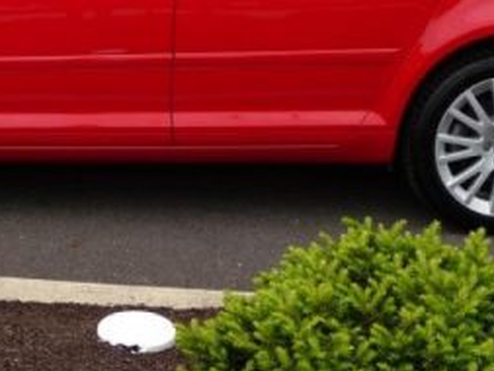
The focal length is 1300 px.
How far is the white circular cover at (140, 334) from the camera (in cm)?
367.2
